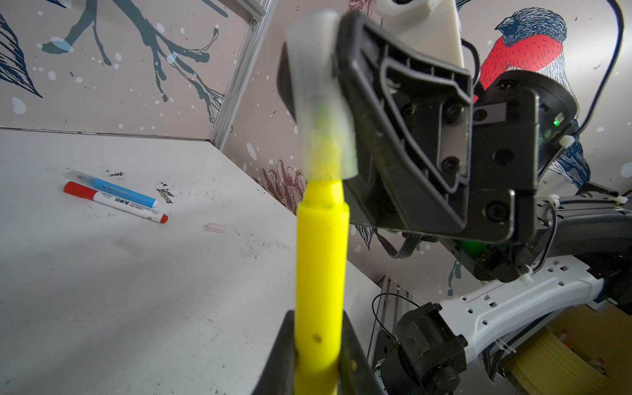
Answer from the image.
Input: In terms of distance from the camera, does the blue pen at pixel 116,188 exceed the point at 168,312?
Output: Yes
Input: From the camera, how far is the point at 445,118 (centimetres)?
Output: Approx. 9.5 cm
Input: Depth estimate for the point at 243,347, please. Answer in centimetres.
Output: Approx. 30.3 cm
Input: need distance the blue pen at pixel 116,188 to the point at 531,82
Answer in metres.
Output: Approx. 0.552 m
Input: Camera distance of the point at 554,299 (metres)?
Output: Approx. 0.282 m
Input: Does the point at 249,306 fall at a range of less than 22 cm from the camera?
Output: No
